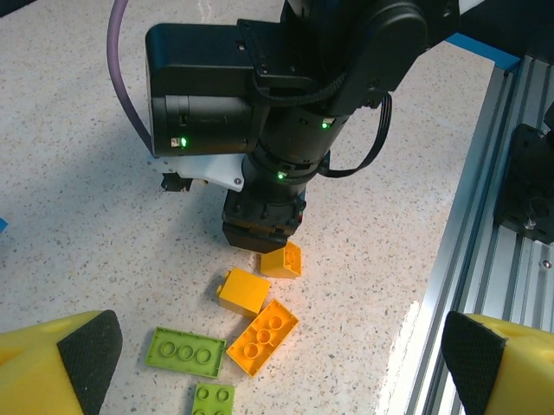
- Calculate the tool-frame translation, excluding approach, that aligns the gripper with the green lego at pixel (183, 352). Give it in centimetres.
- 8.5 cm left, then 17.3 cm down
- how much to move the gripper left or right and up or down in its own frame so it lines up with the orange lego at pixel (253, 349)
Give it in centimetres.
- 2.4 cm left, then 16.9 cm down
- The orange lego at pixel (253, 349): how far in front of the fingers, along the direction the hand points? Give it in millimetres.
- 134 mm
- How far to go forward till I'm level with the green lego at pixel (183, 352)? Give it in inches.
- 5.3 in
